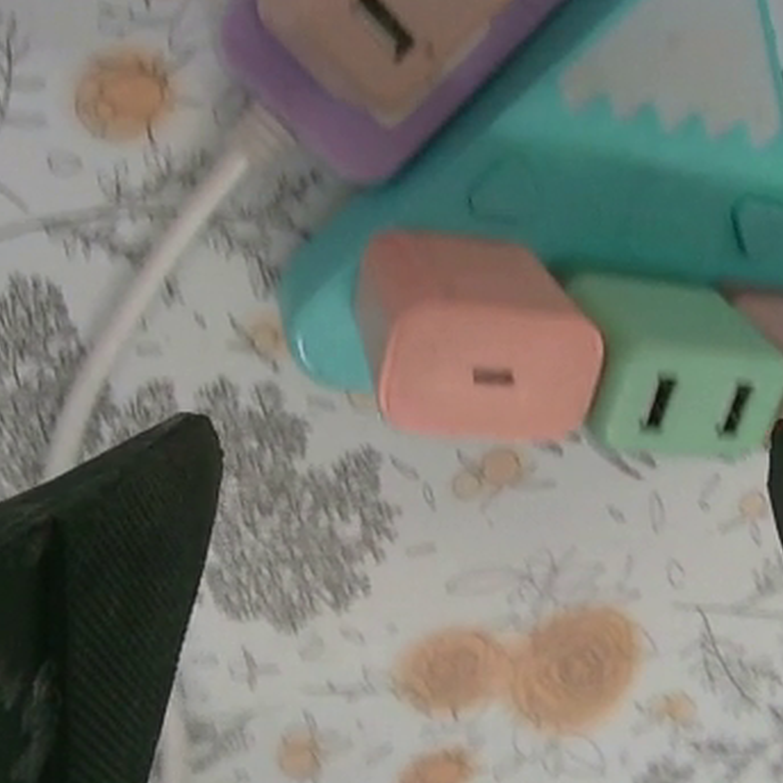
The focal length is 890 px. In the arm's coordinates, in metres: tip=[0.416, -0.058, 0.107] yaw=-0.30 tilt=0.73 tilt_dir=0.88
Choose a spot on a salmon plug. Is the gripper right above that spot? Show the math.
Salmon plug: at (481, 367)
Spot straight below the gripper: (457, 402)
Error right in the image ≈ 0.004 m
Error up in the image ≈ 0.007 m
Image right, in the arm's axes = (cos(yaw), sin(yaw)) = (cos(-0.30), sin(-0.30)) = (0.955, -0.296)
Image up, in the arm's axes = (-sin(yaw), cos(yaw)) = (0.296, 0.955)
Move = error right × image right + error up × image up = 0.004 × (0.955, -0.296) + 0.007 × (0.296, 0.955) = (0.006, 0.006) m
Target = tip + move = (0.416, -0.058) + (0.006, 0.006) = (0.422, -0.052) m
Distance to move = √(0.006² + 0.006²) = 0.008 m
Lined up (within 0.02 m)? 0.008 < 0.02, so yes
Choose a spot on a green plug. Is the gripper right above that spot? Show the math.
Green plug: at (686, 372)
Spot straight below the gripper: (457, 402)
Error right in the image ≈ 0.045 m
Error up in the image ≈ 0.003 m
Image right, in the arm's axes = (cos(yaw), sin(yaw)) = (cos(-0.30), sin(-0.30)) = (0.955, -0.296)
Image up, in the arm's axes = (-sin(yaw), cos(yaw)) = (0.296, 0.955)
Move = error right × image right + error up × image up = 0.045 × (0.955, -0.296) + 0.003 × (0.296, 0.955) = (0.044, -0.010) m
Target = tip + move = (0.416, -0.058) + (0.044, -0.010) = (0.460, -0.068) m
Distance to move = √(0.044² + (-0.010)²) = 0.045 m
Lined up (within 0.02 m)? 0.045 ≥ 0.02, so no
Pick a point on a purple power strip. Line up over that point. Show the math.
Purple power strip: at (497, 46)
Spot straight below the gripper: (457, 402)
Error right in the image ≈ 0.022 m
Error up in the image ≈ 0.068 m
Image right, in the arm's axes = (cos(yaw), sin(yaw)) = (cos(-0.30), sin(-0.30)) = (0.955, -0.296)
Image up, in the arm's axes = (-sin(yaw), cos(yaw)) = (0.296, 0.955)
Move = error right × image right + error up × image up = 0.022 × (0.955, -0.296) + 0.068 × (0.296, 0.955) = (0.041, 0.058) m
Target = tip + move = (0.416, -0.058) + (0.041, 0.058) = (0.457, 0.000) m
Distance to move = √(0.041² + 0.058²) = 0.071 m
Lined up to begin with (within 0.02 m)? 0.071 ≥ 0.02, so no
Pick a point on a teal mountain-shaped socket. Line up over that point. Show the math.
Teal mountain-shaped socket: at (640, 151)
Spot straight below the gripper: (457, 402)
Error right in the image ≈ 0.052 m
Error up in the image ≈ 0.045 m
Image right, in the arm's axes = (cos(yaw), sin(yaw)) = (cos(-0.30), sin(-0.30)) = (0.955, -0.296)
Image up, in the arm's axes = (-sin(yaw), cos(yaw)) = (0.296, 0.955)
Move = error right × image right + error up × image up = 0.052 × (0.955, -0.296) + 0.045 × (0.296, 0.955) = (0.063, 0.028) m
Target = tip + move = (0.416, -0.058) + (0.063, 0.028) = (0.479, -0.030) m
Distance to move = √(0.063² + 0.028²) = 0.069 m
Lined up to begin with (within 0.02 m)? 0.069 ≥ 0.02, so no
